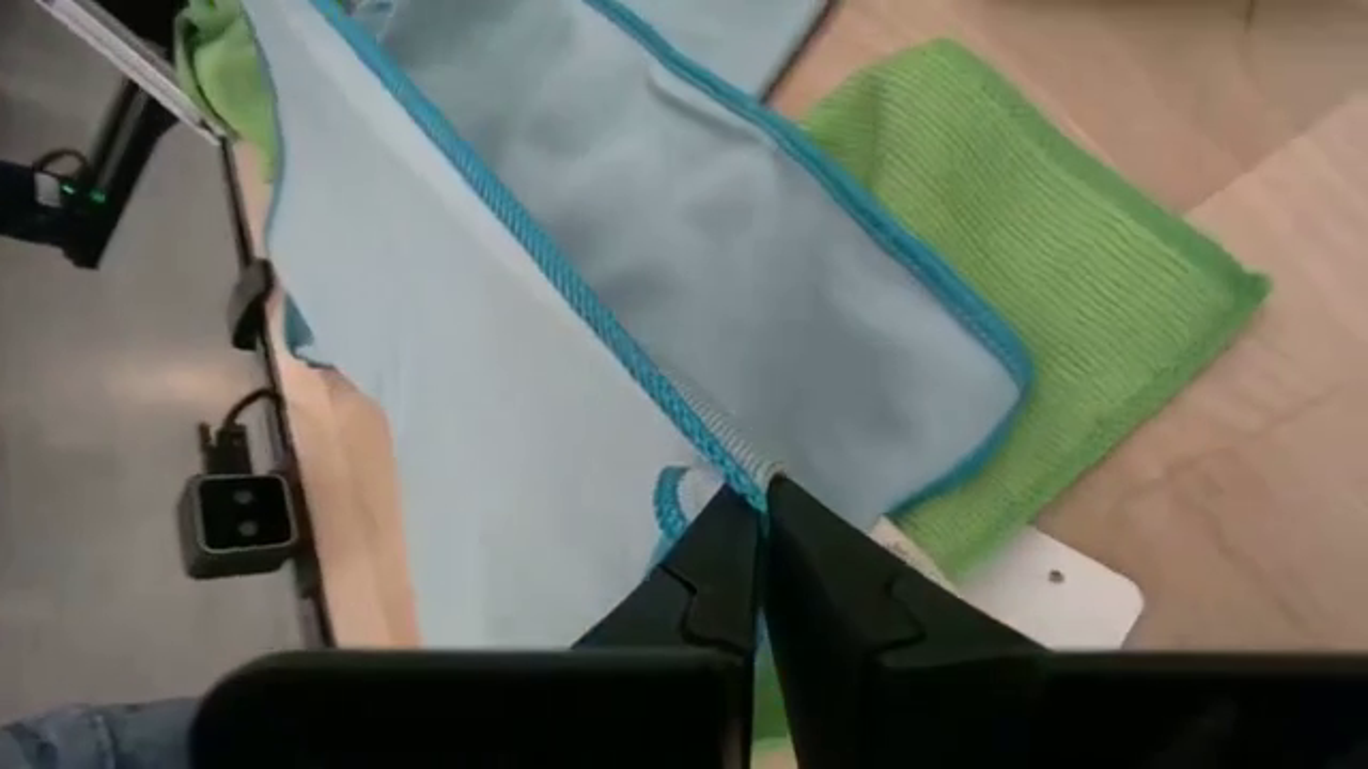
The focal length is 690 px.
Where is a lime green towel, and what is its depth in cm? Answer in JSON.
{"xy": [1123, 295], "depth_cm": 14.9}
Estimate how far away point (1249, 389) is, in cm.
14.3
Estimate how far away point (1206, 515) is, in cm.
14.5
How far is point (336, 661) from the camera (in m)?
0.035
